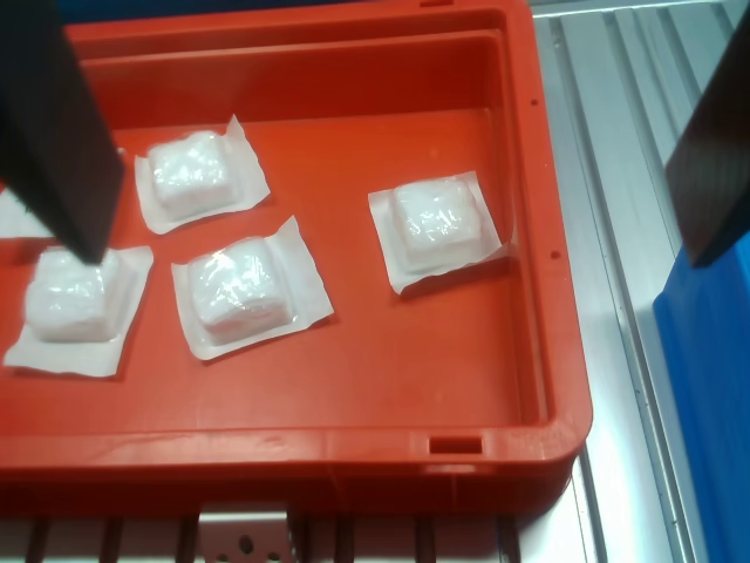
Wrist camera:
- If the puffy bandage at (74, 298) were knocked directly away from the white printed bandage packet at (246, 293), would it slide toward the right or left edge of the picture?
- Left
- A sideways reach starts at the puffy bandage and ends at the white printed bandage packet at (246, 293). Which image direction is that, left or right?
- Right
